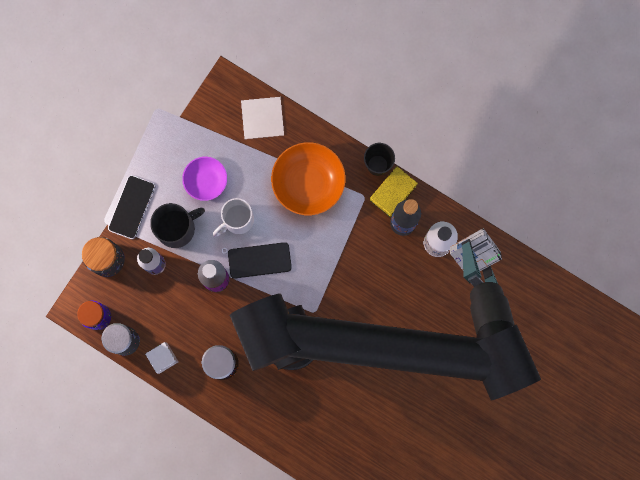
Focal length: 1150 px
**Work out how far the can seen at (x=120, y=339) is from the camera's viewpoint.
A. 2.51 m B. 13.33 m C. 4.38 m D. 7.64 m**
A

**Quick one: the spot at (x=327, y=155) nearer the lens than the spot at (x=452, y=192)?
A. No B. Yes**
B

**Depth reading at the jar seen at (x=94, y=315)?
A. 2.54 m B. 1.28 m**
A

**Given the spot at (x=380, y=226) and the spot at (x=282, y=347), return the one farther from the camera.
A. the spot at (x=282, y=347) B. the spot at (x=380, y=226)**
B

